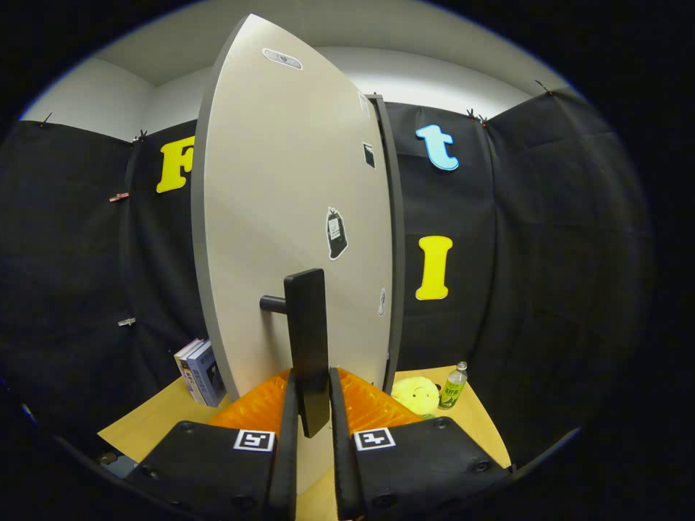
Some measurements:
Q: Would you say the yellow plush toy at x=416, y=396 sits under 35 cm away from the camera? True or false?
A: False
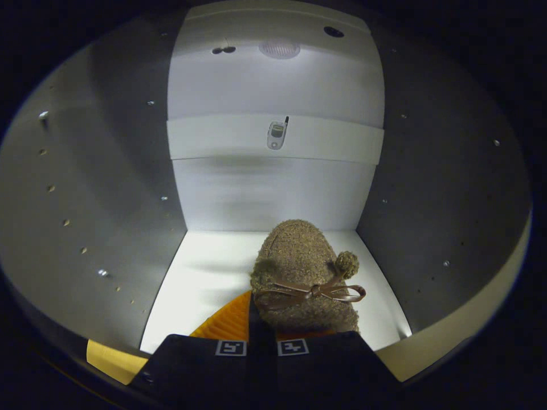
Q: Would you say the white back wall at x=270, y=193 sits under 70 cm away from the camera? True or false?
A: True
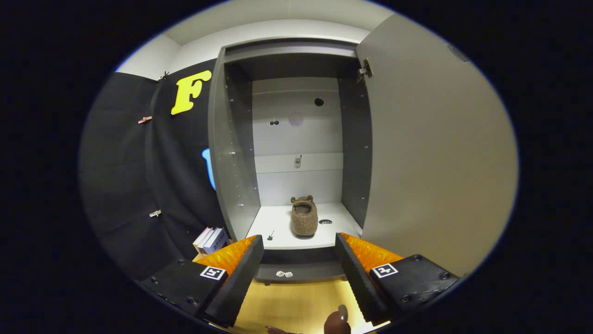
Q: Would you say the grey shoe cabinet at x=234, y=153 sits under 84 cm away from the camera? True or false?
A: True
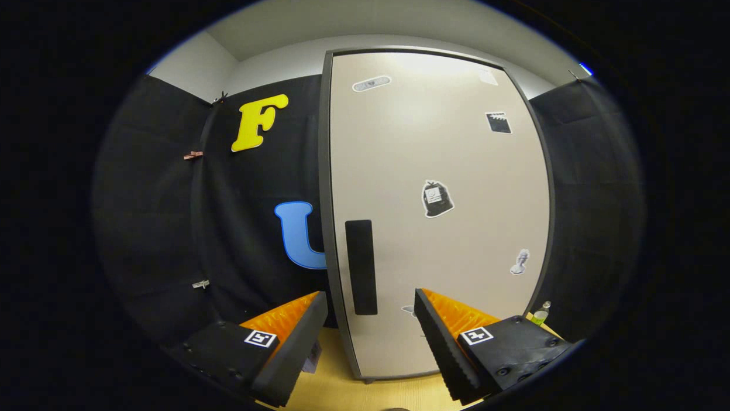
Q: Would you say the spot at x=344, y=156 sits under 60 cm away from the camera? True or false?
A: True
